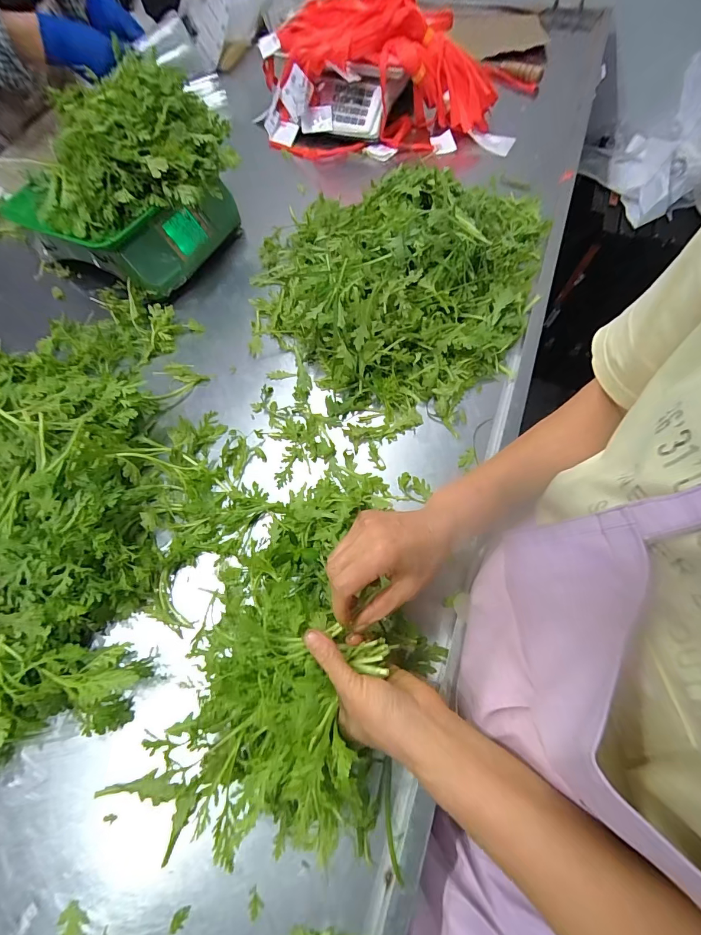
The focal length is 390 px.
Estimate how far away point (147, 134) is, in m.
0.472
